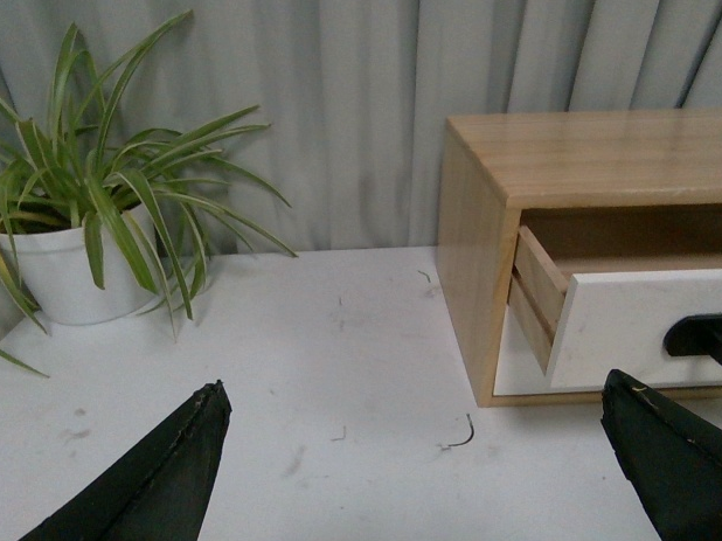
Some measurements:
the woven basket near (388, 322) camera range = no woven basket in this image
